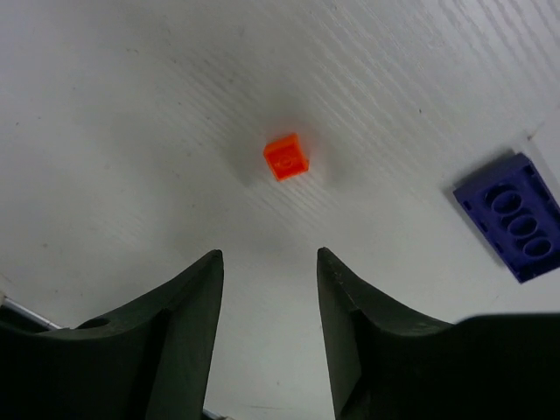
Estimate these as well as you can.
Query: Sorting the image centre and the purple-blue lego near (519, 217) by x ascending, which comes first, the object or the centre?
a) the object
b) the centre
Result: b)
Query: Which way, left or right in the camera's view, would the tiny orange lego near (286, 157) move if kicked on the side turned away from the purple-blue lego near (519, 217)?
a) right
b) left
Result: a)
